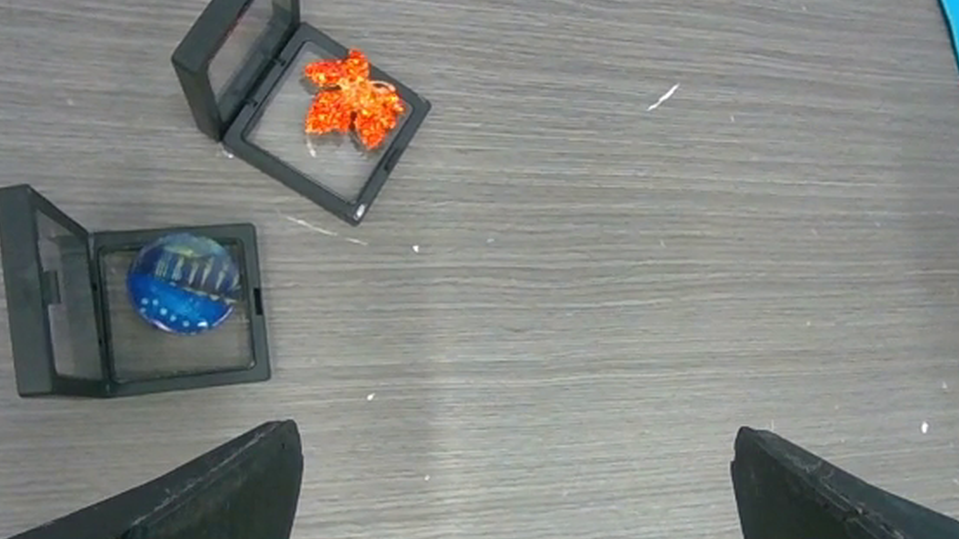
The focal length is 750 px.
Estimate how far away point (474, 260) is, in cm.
36.2
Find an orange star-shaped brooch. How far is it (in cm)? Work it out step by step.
Location: (356, 101)
Endpoints: (315, 101), (400, 98)
Size in the image = √((400 - 315)² + (101 - 98)²) = 85 px
True size ≈ 3.8 cm
Distance = focal length × true size / size in the image = 750 × 3.8 / 85 = 33.5 cm
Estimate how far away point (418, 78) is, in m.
0.363
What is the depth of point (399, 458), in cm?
34.3
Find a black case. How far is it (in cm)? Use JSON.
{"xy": [91, 352], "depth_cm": 29.5}
